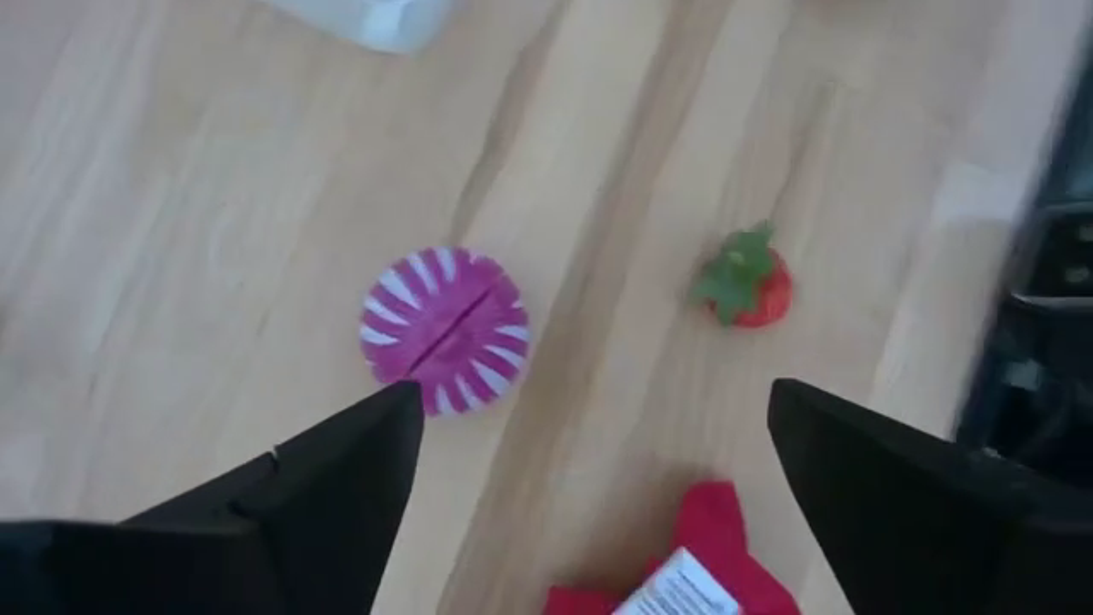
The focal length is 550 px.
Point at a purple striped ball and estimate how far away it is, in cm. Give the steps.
Position in the image: (443, 330)
Endpoints: (377, 281), (518, 375)
Size in the image = √((518 - 377)² + (375 - 281)²) = 169 px
True size ≈ 5.4 cm
Distance from the camera = focal length × true size / size in the image = 550 × 5.4 / 169 = 17.6 cm
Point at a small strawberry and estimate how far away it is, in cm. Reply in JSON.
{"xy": [748, 281], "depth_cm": 19.6}
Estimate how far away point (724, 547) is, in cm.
18.7
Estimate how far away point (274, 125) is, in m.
0.197
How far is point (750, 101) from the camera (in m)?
0.228
